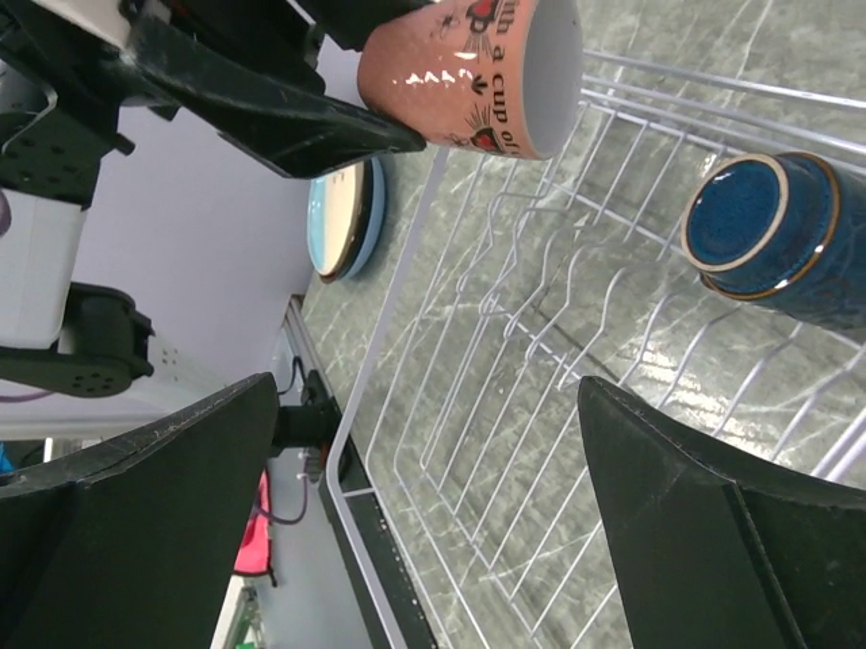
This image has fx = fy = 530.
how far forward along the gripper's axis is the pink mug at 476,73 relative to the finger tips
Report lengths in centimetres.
roughly 12.0 centimetres
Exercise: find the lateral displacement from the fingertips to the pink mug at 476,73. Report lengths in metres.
right by 0.017 metres
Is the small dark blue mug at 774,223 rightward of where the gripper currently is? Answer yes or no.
yes
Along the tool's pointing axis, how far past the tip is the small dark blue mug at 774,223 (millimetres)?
roughly 75 millimetres
